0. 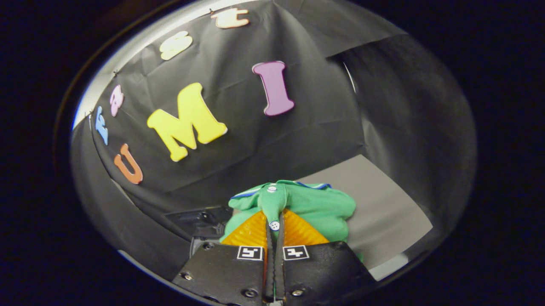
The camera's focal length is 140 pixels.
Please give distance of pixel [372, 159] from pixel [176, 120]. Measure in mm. 1000 mm.
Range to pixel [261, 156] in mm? 660 mm.
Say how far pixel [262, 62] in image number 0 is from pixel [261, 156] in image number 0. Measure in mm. 502 mm.
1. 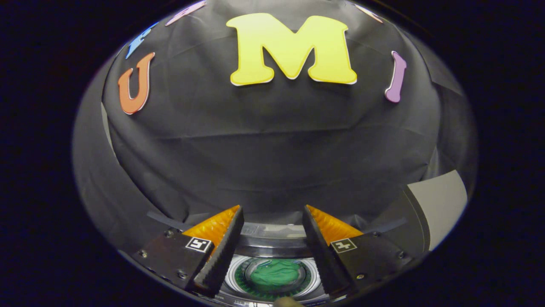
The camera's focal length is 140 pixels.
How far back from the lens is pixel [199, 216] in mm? 802 mm.
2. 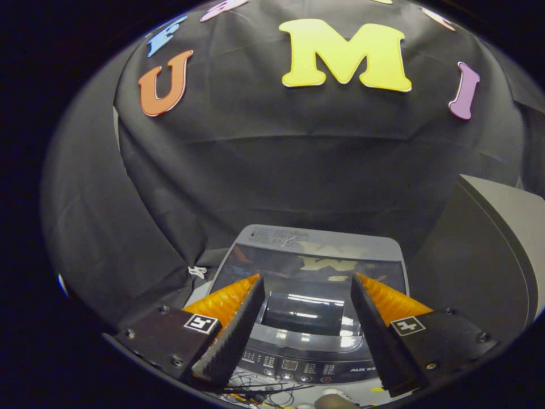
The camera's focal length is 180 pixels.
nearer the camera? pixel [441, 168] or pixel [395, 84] Pixel [395, 84].
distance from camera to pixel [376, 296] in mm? 101 mm.
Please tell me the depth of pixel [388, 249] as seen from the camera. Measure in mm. 285 mm.
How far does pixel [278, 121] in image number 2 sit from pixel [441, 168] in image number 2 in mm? 583 mm.
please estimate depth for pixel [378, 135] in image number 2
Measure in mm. 429 mm.
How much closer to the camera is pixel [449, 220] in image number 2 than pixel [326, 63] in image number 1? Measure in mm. 94 mm.
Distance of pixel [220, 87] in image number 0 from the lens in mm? 464 mm.
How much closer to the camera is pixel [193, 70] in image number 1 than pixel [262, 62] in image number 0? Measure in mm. 167 mm.
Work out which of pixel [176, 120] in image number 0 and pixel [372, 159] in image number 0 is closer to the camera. Pixel [176, 120] in image number 0.
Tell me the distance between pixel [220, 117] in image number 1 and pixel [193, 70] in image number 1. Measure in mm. 207 mm.
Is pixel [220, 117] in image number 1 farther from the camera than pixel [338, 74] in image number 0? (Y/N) N.
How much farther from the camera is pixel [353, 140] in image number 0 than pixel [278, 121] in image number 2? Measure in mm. 146 mm.
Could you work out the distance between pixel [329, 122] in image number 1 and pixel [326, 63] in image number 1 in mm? 216 mm.
